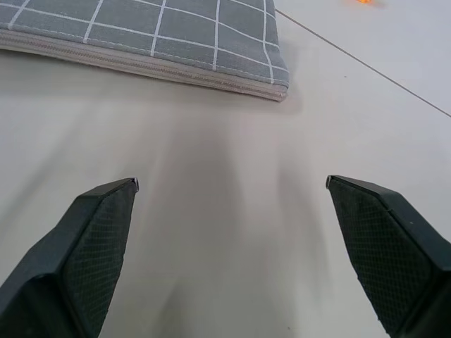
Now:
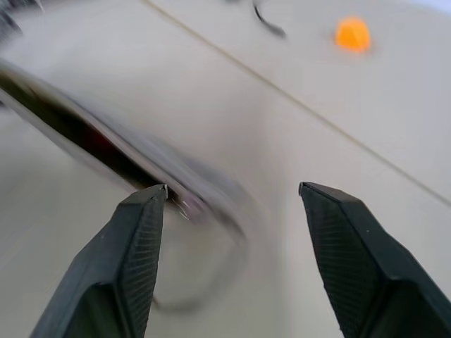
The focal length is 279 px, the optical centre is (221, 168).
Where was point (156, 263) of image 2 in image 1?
on the gripper
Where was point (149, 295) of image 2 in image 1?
on the gripper
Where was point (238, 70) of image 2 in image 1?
hidden
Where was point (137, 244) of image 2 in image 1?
on the gripper
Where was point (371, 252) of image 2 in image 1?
on the gripper
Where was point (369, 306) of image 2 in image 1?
on the gripper
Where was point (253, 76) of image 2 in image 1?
hidden
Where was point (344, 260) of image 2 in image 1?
on the gripper
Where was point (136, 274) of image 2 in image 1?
on the gripper
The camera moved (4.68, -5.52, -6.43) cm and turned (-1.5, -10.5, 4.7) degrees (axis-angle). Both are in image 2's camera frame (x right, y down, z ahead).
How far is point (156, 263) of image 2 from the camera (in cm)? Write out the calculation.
Same point in image 1: it moves with the camera, so can't triangulate
Depth by eye ~ 8.6 cm
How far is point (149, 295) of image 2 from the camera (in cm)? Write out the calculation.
Same point in image 1: it moves with the camera, so can't triangulate
Depth by eye ~ 7.5 cm
